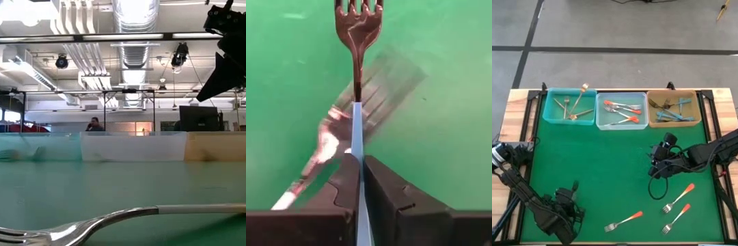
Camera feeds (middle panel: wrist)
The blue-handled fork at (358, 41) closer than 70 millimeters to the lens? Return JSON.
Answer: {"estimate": false}
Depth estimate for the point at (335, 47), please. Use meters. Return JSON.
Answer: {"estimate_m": 0.130}
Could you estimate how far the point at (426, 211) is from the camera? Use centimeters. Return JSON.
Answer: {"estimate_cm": 5.8}
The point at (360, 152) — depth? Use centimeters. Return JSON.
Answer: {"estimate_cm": 10.4}
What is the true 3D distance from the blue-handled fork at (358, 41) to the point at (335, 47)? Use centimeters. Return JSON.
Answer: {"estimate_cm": 3.2}
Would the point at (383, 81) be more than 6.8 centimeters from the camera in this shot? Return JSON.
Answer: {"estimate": true}
